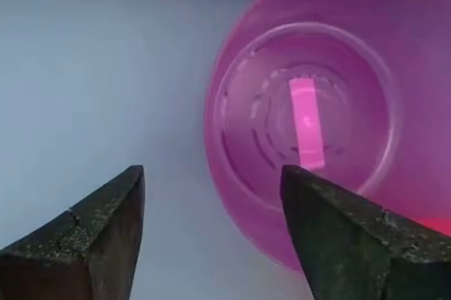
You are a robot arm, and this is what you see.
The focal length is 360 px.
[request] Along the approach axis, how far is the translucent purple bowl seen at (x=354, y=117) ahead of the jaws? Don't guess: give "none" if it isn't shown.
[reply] 2.8 in.
